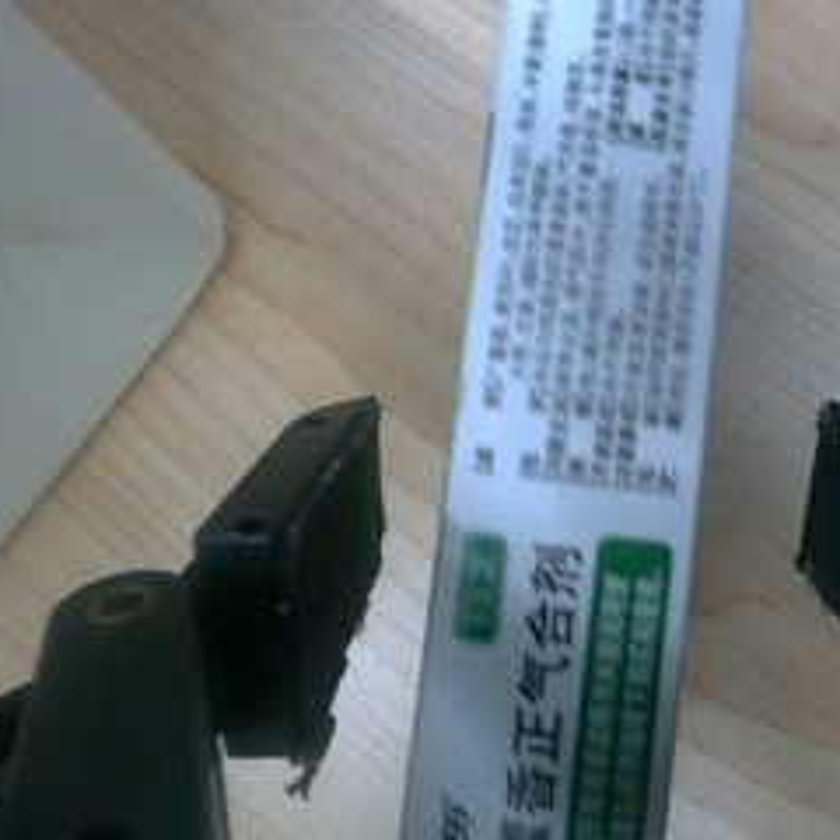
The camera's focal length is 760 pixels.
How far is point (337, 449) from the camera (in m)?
0.08
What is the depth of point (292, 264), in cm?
18.0
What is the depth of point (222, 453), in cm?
17.7
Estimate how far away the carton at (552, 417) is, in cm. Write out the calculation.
True size ≈ 2.7 cm
Edge pixels: (459, 408), (703, 434)
Apparent size = √((703 - 459)² + (434 - 408)²) = 245 px
Depth = focal length · true size / apparent size = 760 · 2.7 / 245 = 8.4 cm
